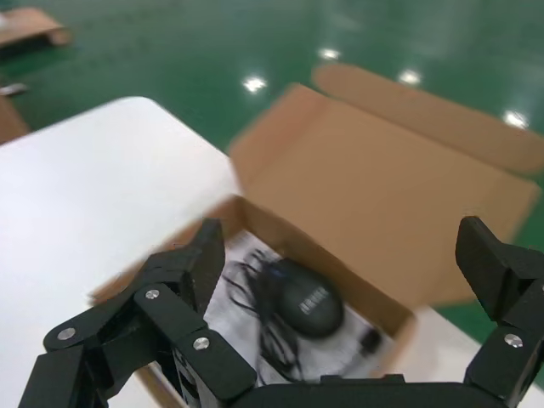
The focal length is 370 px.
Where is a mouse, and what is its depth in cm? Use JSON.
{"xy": [308, 301], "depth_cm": 33.3}
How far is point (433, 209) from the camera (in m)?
0.35
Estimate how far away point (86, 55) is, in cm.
248.2
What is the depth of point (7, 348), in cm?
35.9
